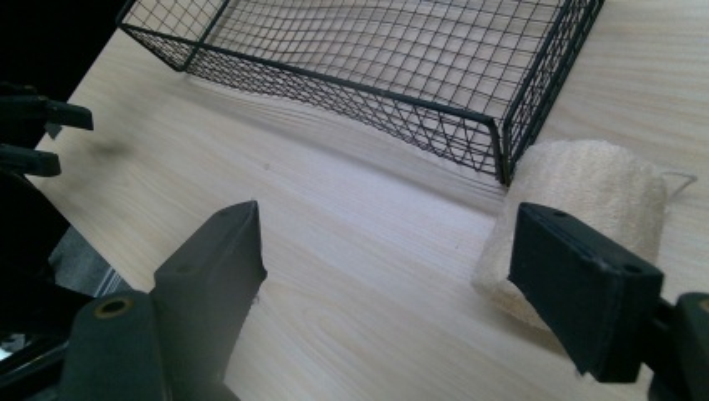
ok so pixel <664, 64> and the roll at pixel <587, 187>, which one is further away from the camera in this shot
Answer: Pixel <664, 64>.
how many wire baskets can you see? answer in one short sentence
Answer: there's one wire basket in view.
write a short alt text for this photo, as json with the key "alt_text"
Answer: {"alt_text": "a robot gripper's dark jaws over a pale wooden table, with a black wire mesh basket and a beige, rough-textured cylindrical object"}
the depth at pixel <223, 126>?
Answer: Approximately 34.6 cm.
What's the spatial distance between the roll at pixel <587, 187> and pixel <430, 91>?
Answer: Approximately 14.3 cm.
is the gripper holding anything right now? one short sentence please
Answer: no, its jaws are open and there's nothing gripped between them.
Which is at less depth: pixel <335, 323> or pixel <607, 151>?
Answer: Pixel <607, 151>.
